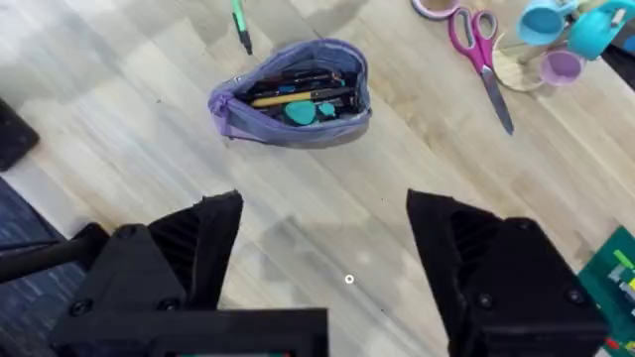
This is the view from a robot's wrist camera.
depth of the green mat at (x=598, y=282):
56.3 centimeters
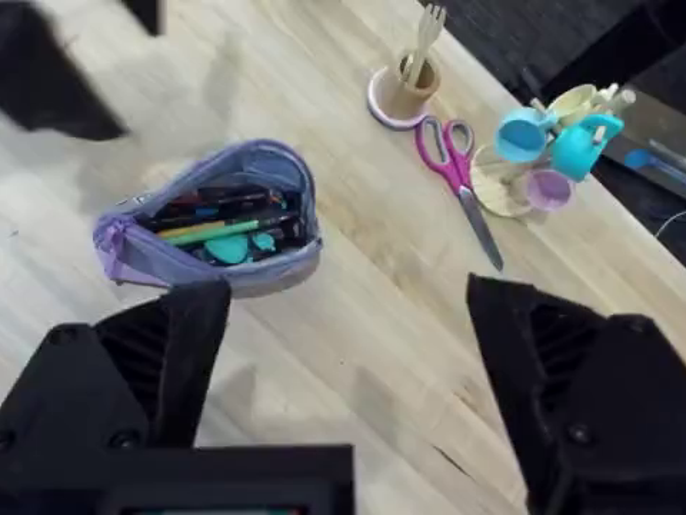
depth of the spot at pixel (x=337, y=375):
56.1 centimeters
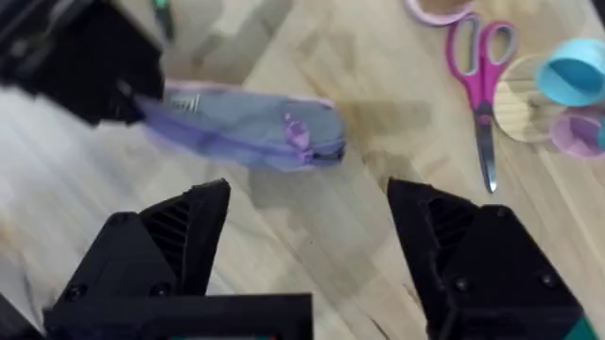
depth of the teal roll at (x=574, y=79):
32.3 centimeters
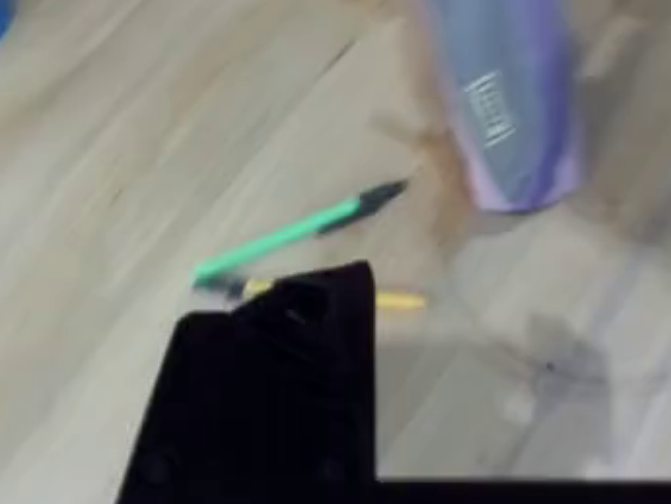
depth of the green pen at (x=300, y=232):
45.5 centimeters
